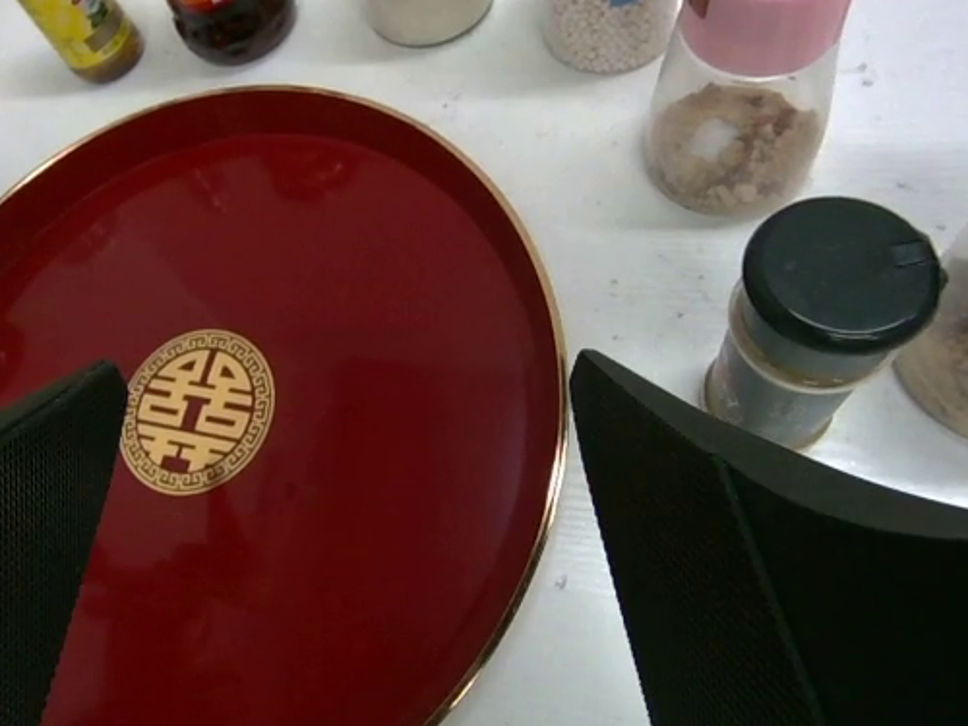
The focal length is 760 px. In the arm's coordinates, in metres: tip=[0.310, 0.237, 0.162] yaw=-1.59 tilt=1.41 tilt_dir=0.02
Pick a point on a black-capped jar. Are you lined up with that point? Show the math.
Black-capped jar: pixel (823, 316)
Spot straight below the gripper: (468, 526)
Error right in the image ≈ 0.100 m
Error up in the image ≈ 0.018 m
Image right, in the arm's axes = (cos(yaw), sin(yaw)) = (cos(-1.59), sin(-1.59)) = (-0.019, -1.000)
Image up, in the arm's axes = (-sin(yaw), cos(yaw)) = (1.000, -0.019)
Move = error right × image right + error up × image up = 0.100 × (-0.019, -1.000) + 0.018 × (1.000, -0.019) = (0.016, -0.100) m
Goal = tip + move = (0.310, 0.237) + (0.016, -0.100) = (0.326, 0.137) m
Length of the move = √(0.016² + (-0.100)²) = 0.101 m
Lined up (within 0.02 m)? 0.101 ≥ 0.02, so no
